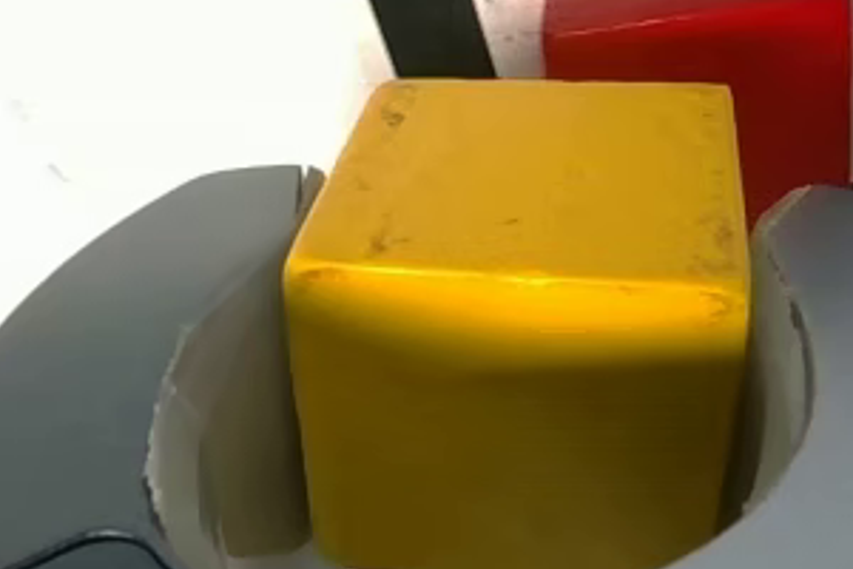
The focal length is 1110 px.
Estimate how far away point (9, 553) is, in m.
0.074
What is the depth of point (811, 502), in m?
0.066
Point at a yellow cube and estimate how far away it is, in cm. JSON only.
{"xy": [516, 268], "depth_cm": 9.3}
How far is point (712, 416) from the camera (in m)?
0.093
